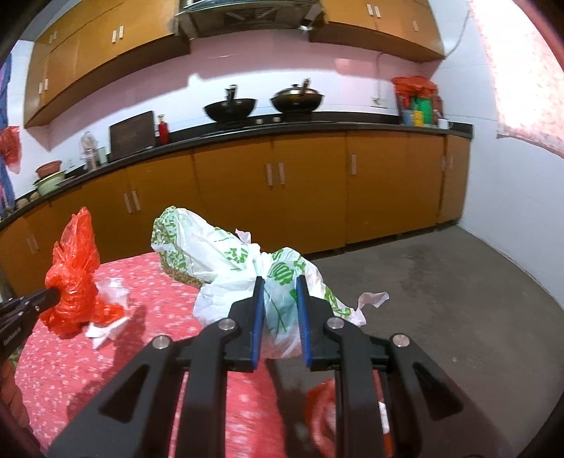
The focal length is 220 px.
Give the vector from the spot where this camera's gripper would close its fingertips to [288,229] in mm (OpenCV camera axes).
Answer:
(40, -40, 1035)

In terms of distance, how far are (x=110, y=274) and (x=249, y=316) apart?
552mm

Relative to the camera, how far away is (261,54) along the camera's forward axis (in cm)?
117.6

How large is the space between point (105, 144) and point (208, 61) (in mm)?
1018

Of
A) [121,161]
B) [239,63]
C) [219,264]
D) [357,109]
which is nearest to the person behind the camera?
[219,264]

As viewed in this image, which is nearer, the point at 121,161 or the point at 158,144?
the point at 121,161

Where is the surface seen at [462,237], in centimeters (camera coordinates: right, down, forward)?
(142.4, 5.5, 125.7)

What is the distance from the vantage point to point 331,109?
1430 mm

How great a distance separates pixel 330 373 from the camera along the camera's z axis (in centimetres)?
64.1

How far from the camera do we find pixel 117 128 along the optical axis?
1.156 m

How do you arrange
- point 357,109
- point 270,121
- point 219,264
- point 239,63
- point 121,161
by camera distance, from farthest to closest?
point 357,109, point 239,63, point 270,121, point 121,161, point 219,264

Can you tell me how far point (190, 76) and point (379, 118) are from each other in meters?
1.506

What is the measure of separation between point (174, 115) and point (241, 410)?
1663mm

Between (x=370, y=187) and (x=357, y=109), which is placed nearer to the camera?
(x=370, y=187)

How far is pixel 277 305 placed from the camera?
10.3 centimetres

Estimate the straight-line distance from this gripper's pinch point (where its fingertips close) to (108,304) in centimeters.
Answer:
36.1

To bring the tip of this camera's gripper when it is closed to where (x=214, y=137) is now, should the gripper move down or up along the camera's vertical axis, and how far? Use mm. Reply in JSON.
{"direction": "up", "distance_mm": 457}

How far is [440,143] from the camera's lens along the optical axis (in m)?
1.066

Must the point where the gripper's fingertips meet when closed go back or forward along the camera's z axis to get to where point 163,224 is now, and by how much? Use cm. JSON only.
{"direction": "forward", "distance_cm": 2.7}

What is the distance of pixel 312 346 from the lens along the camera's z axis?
6.7 cm

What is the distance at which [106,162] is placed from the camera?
1156mm

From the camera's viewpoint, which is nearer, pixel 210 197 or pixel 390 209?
pixel 210 197

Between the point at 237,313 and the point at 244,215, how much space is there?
102.0cm

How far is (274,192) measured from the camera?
1.061m

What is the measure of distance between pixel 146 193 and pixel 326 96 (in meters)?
1.386

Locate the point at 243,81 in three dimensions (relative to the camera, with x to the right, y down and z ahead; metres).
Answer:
(-0.267, -1.054, 1.252)

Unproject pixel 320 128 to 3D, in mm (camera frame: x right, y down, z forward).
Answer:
(190, -495, 955)
